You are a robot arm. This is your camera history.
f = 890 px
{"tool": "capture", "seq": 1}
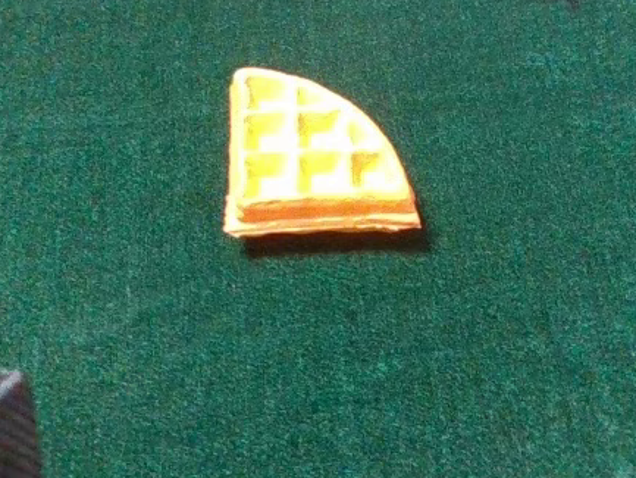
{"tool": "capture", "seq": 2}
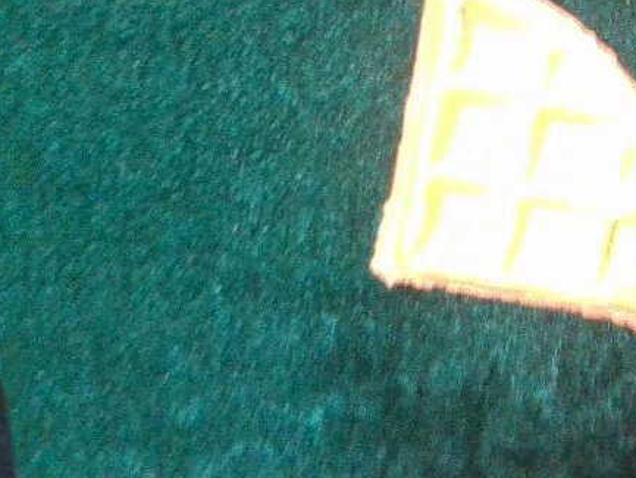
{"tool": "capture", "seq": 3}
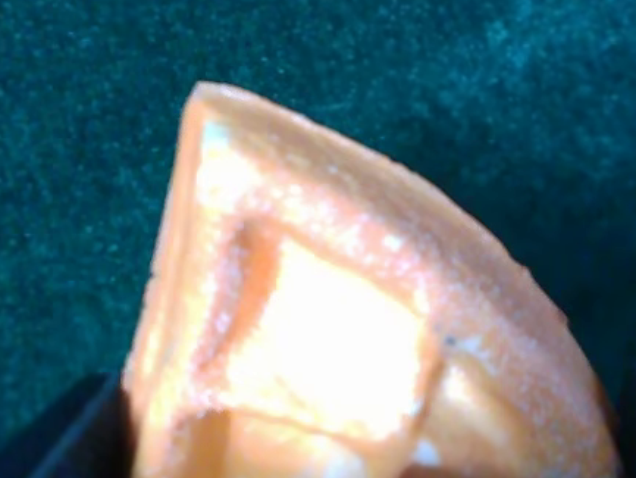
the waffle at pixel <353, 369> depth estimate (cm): 9.4
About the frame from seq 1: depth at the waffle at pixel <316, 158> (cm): 39.5
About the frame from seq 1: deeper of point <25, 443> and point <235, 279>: point <235, 279>
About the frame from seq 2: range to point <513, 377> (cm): 26.4
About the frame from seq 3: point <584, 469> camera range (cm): 9.9
